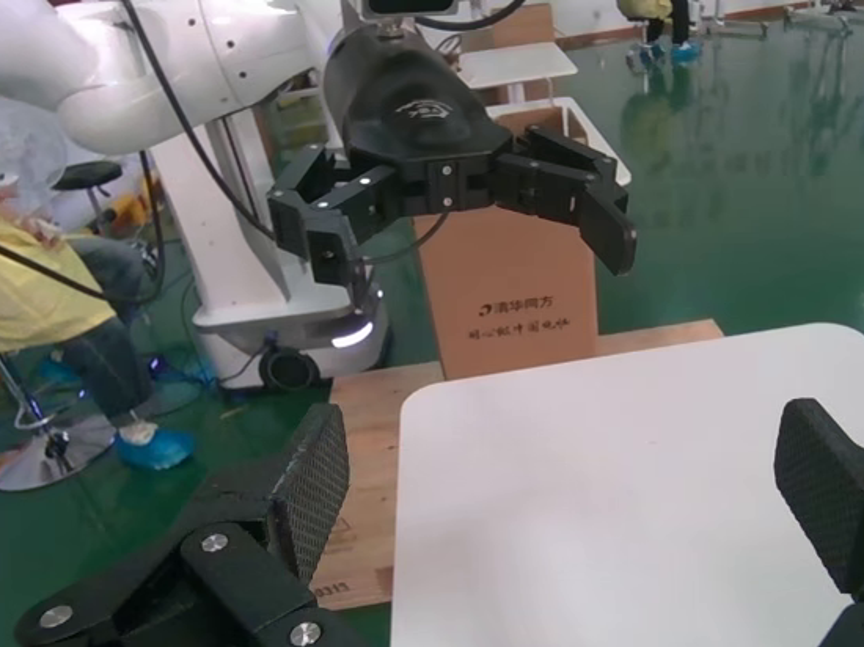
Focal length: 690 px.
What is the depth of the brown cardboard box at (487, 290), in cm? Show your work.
Actual size ≈ 38.1 cm
Opposite edges: (429, 300), (592, 274)
Size in pixels = √((592 - 429)² + (300 - 274)²) = 165 px
Depth = focal length · actual size / size in pixels = 690 · 38.1 / 165 = 159.3 cm
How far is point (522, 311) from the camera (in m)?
1.623
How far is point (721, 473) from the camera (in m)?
0.668
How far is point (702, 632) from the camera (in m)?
0.522
